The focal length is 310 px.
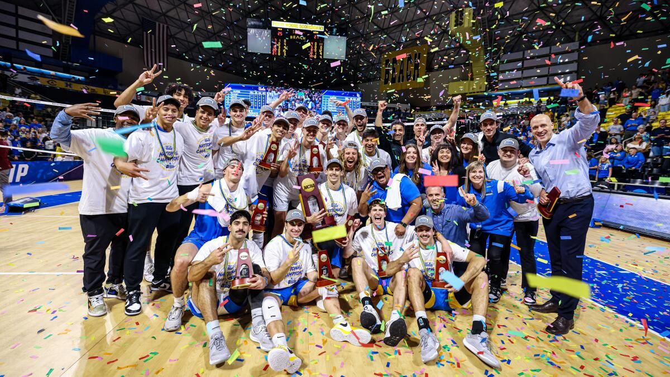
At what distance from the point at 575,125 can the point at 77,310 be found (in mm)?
4864

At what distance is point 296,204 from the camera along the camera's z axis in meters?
3.79

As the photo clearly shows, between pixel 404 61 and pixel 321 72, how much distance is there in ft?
31.1

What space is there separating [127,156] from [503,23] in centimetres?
1833

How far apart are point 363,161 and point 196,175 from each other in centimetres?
199

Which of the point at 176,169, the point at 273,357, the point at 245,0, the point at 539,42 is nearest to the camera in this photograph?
the point at 273,357

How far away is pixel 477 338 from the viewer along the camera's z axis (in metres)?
2.44

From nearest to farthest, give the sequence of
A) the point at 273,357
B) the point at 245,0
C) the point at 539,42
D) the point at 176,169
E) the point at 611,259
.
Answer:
1. the point at 273,357
2. the point at 176,169
3. the point at 611,259
4. the point at 245,0
5. the point at 539,42

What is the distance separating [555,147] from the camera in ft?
9.77

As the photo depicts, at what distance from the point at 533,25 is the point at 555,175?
689 inches

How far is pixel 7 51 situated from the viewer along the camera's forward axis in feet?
47.3

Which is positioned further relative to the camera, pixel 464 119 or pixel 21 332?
pixel 464 119

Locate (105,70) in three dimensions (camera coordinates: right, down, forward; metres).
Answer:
(-12.75, -6.56, 17.52)

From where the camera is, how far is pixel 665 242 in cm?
620

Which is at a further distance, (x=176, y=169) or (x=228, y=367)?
(x=176, y=169)

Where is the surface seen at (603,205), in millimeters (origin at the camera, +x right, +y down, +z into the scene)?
(6586, 424, 7711)

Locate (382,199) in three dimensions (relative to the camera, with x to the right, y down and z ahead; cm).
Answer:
(55, 12, 359)

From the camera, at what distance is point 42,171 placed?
923cm

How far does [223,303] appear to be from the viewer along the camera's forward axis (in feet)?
9.32

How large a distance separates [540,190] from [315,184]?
2271mm

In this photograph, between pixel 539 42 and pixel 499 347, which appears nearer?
pixel 499 347

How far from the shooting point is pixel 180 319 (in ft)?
8.86

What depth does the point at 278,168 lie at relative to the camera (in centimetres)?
368
